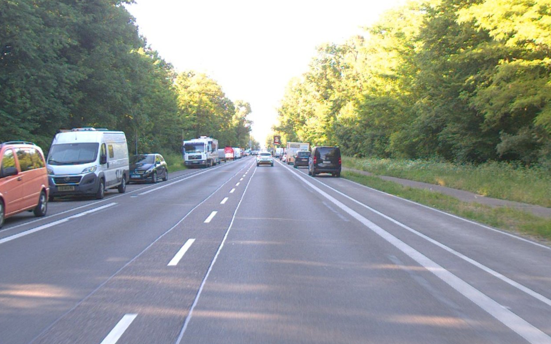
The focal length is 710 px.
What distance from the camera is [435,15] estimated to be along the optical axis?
3684 cm

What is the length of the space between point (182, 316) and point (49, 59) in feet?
113

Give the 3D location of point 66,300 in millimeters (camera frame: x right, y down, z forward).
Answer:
(-2208, 1289, 7604)

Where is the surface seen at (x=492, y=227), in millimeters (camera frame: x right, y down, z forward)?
(4618, 1134, 15178)

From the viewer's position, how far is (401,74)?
5287cm

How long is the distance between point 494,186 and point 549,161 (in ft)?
8.79

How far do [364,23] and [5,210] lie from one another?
146 feet

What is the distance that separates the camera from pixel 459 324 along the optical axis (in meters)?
6.42

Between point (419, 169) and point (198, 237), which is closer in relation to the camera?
point (198, 237)

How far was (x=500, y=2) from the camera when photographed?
27.0m

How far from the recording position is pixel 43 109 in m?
37.8

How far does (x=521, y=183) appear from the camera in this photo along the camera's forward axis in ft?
87.5

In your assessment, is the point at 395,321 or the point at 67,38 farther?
the point at 67,38

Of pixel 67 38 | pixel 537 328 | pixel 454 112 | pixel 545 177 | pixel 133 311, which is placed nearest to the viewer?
pixel 537 328

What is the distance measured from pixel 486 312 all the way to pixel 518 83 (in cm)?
2349

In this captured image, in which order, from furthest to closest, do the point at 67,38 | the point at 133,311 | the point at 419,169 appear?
the point at 419,169 → the point at 67,38 → the point at 133,311

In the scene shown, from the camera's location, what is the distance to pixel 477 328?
20.9ft

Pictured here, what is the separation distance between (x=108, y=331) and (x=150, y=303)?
3.56 ft

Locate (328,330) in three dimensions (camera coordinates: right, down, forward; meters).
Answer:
(0.45, 1.29, 6.13)

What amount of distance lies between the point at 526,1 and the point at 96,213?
57.4ft

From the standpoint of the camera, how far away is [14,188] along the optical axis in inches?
656

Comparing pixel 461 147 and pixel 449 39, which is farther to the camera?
pixel 461 147

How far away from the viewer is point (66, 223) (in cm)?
1658
